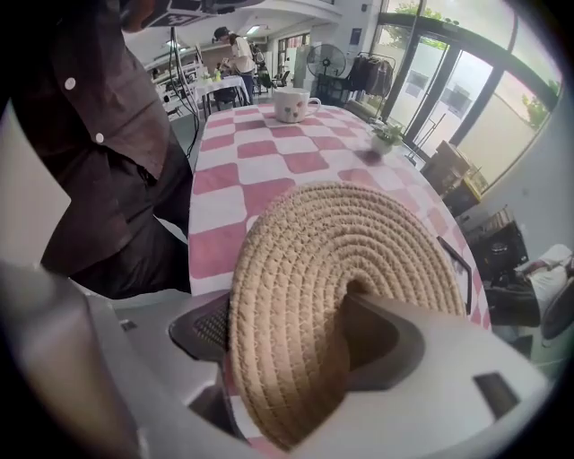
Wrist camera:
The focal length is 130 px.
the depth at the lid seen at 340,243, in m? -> 0.072
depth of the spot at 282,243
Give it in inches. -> 2.7
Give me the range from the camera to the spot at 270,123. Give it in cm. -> 33.4
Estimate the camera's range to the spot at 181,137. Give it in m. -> 1.842
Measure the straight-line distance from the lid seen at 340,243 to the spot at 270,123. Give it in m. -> 0.414
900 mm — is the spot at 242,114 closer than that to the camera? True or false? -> True.
